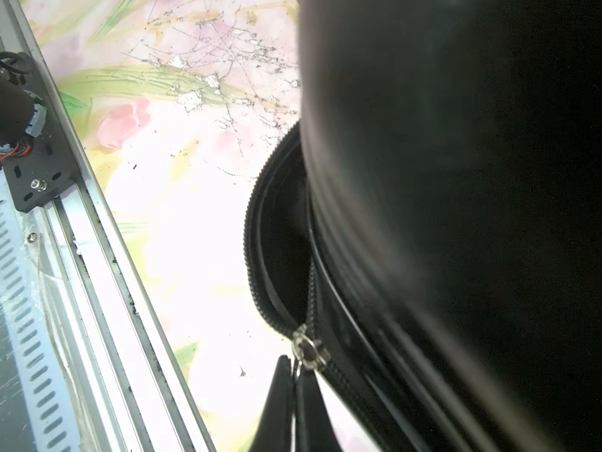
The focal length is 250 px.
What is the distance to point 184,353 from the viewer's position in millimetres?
213

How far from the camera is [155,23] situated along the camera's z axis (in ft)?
0.951

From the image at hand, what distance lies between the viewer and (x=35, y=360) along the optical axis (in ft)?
0.712

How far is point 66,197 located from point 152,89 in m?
0.142

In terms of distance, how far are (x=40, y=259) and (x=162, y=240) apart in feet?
0.422

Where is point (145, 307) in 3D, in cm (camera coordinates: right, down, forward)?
(-14.2, 6.9, 22.4)

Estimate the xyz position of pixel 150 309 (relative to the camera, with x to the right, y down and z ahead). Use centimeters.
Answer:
(-13.7, 7.0, 22.3)

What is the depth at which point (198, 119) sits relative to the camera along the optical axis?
258mm

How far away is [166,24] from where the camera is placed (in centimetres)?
28.8

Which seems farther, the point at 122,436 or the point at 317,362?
the point at 122,436

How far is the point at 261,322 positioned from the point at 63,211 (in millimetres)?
239

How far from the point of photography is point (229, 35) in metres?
0.273

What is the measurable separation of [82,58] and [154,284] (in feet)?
0.928

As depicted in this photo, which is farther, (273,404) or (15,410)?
(15,410)

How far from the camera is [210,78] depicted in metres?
0.266

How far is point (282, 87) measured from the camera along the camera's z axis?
25.4 centimetres

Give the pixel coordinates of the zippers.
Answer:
(255, 274)

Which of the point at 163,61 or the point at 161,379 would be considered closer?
the point at 161,379
